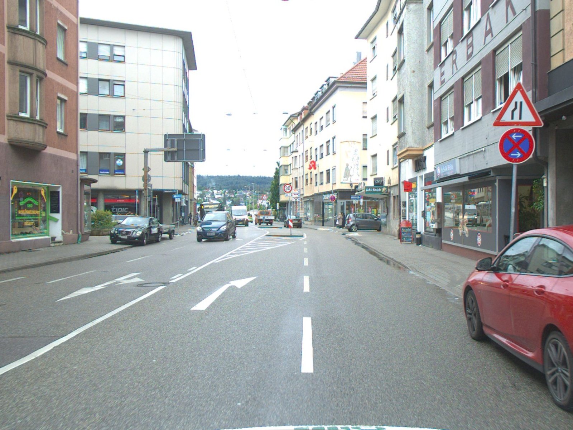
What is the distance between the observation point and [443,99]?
22016mm

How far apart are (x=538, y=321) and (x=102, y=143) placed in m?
51.7

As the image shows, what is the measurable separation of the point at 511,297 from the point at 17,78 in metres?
23.8

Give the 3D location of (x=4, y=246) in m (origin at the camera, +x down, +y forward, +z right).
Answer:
(1.13, 22.00, -10.48)

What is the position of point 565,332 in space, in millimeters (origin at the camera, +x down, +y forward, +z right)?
(922, 4688, 2300)

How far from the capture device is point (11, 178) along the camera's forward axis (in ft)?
74.5

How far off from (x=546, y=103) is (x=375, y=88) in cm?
3365

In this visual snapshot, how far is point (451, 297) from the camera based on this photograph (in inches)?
436

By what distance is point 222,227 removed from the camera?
33.2 metres

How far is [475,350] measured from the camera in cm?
670

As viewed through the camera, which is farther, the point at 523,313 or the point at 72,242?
the point at 72,242

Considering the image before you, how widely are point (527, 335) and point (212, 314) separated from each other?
4.84 m

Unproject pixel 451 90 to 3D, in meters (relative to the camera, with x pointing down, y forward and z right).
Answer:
(-4.29, 20.73, 5.97)

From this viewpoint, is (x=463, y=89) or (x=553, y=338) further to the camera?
(x=463, y=89)

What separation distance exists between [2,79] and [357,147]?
42236 mm

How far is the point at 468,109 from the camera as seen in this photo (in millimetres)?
18836

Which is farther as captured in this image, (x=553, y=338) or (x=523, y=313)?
(x=523, y=313)

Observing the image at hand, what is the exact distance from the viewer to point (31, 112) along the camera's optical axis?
2347cm

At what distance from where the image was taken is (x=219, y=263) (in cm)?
1751

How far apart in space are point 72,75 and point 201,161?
39.9 feet

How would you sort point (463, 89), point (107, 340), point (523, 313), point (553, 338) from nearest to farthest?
point (553, 338) → point (523, 313) → point (107, 340) → point (463, 89)

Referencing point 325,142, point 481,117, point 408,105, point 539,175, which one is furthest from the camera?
point 325,142

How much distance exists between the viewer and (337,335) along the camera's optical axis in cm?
739
